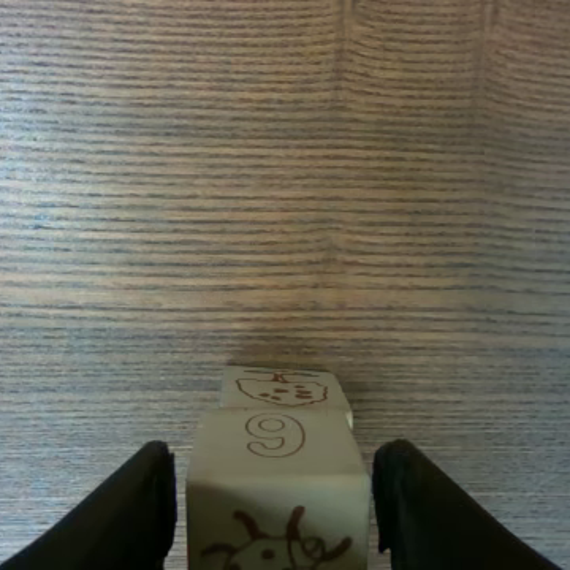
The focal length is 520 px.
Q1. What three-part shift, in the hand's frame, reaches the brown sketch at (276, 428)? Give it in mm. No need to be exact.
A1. 0 mm to the left, 8 mm up, 2 mm forward

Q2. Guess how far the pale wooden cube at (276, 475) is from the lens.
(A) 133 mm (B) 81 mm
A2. B

